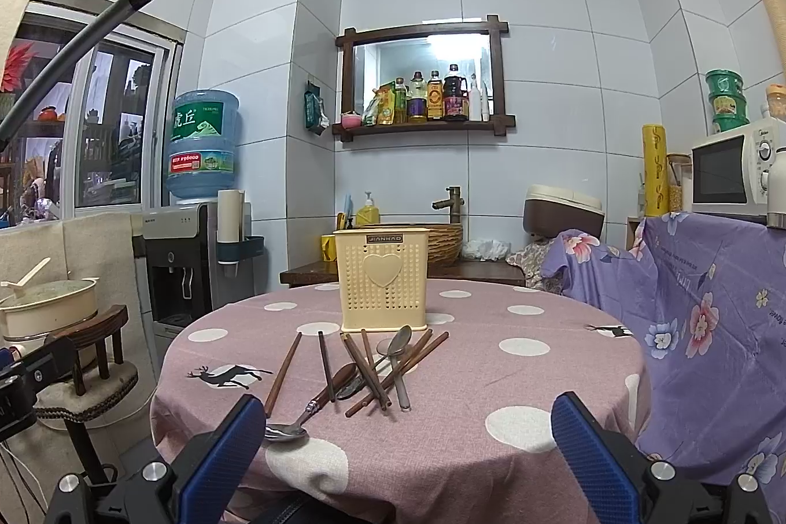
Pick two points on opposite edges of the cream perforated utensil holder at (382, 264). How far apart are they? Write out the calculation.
Physical size ≈ 12.9 cm
Edges: (339, 280), (426, 278)
Apparent size = √((426 - 339)² + (280 - 278)²) = 87 px
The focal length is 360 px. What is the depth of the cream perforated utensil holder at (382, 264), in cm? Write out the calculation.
Depth = focal length · physical size / apparent size = 360 · 12.9 / 87 = 53.4 cm
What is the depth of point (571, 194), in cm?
113.3
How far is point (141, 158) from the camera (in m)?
0.99
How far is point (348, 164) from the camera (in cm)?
148.5
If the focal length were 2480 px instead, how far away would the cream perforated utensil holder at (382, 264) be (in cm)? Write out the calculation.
Depth = focal length · physical size / apparent size = 2480 · 12.9 / 87 = 367.7 cm
